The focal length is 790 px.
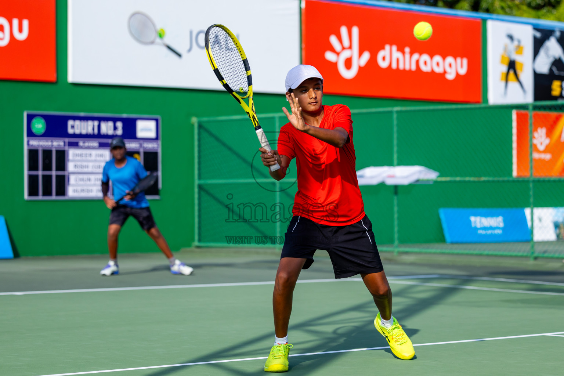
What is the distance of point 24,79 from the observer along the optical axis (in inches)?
597

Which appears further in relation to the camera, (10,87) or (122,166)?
(10,87)

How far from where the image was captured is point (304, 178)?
5336mm

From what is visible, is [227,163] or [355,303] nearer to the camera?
[355,303]

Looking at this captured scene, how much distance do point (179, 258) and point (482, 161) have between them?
8158 mm

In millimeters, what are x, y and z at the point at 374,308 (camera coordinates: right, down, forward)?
(950, 1245, 8102)

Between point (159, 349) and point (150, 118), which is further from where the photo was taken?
point (150, 118)

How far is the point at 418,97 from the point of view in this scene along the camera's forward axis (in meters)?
19.7

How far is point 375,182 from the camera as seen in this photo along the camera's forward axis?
16297mm

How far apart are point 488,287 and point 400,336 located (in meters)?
5.07

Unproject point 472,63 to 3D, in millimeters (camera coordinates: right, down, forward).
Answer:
(4868, -3193, 20172)

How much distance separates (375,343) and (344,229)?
1268 mm

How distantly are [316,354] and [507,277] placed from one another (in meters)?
6.50

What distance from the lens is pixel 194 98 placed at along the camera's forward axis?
17.2 metres

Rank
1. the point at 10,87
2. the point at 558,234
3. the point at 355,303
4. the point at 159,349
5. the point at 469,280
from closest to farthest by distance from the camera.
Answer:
the point at 159,349 → the point at 355,303 → the point at 469,280 → the point at 10,87 → the point at 558,234

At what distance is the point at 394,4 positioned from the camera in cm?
1916

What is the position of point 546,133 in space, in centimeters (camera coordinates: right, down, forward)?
(678, -141, 2020)

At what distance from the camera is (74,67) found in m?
15.6

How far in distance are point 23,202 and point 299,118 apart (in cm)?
1170

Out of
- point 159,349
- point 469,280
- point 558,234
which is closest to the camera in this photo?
point 159,349

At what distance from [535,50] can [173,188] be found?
34.7ft

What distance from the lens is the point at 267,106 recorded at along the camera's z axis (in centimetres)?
1798

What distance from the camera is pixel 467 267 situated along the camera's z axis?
13.2 m
